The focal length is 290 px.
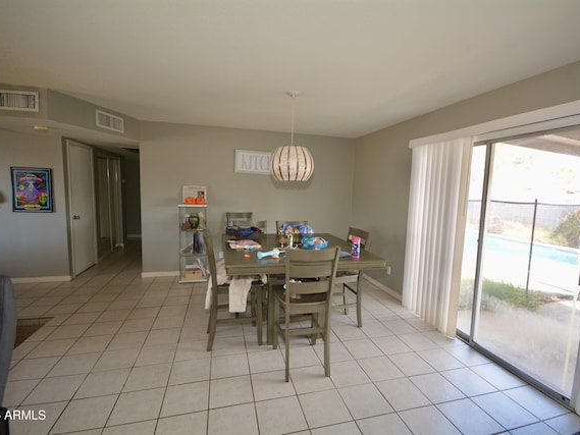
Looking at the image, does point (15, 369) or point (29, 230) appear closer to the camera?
point (15, 369)

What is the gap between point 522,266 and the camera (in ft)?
8.03

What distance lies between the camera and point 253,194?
190 inches

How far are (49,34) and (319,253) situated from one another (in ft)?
7.54

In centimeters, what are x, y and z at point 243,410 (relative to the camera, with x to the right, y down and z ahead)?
(-31, 128, 191)

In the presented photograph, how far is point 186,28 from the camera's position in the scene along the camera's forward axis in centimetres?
175

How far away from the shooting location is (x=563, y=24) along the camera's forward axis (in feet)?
5.01

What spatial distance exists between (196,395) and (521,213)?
9.85 ft

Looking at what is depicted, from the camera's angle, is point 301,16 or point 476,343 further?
point 476,343

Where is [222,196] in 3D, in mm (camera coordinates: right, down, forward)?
(-1092, -348, 4713)

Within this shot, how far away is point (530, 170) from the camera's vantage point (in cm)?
236

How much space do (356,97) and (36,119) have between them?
326cm

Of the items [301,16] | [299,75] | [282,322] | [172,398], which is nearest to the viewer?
[301,16]

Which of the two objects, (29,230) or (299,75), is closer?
(299,75)

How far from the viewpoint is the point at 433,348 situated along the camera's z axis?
2.68 meters

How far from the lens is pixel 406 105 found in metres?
3.10

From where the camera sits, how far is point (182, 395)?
204cm

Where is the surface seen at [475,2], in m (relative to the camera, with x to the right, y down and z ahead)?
(0.92, -1.07, 1.39)

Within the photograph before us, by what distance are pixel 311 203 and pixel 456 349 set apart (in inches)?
122

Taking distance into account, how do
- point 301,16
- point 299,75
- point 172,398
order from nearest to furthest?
point 301,16 → point 172,398 → point 299,75

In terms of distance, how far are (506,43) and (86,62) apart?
9.84ft

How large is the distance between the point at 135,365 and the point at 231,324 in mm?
860

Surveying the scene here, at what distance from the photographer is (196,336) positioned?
2.83 m
